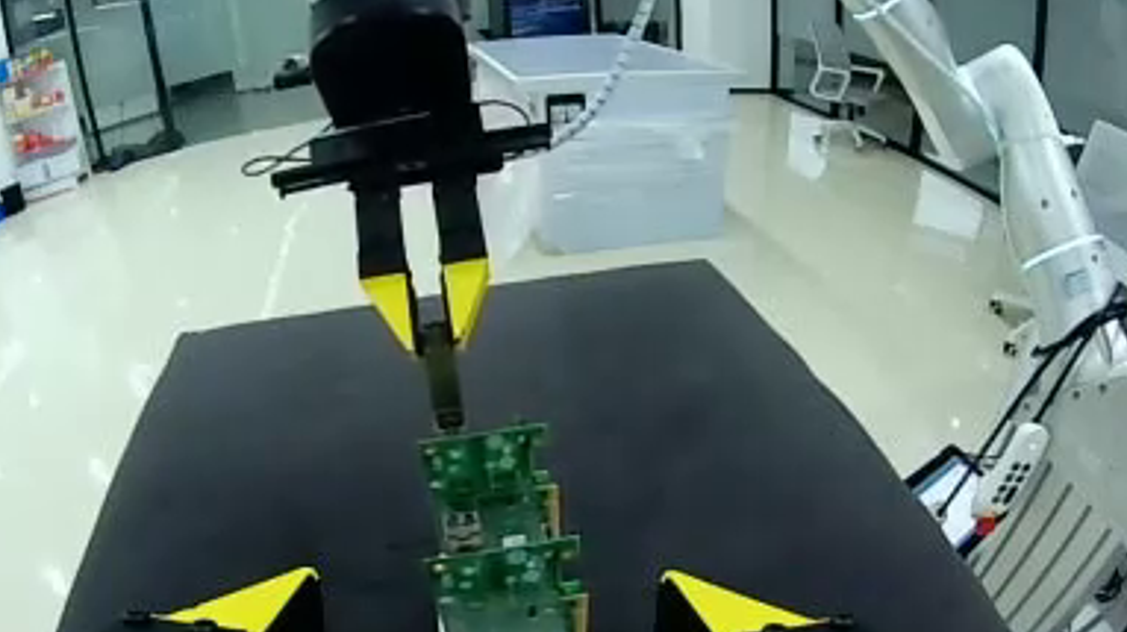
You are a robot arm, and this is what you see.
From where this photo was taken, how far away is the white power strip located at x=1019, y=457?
52.0 centimetres

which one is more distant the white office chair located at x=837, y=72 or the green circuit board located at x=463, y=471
The white office chair

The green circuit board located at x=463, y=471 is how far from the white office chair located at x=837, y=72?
521.1 centimetres

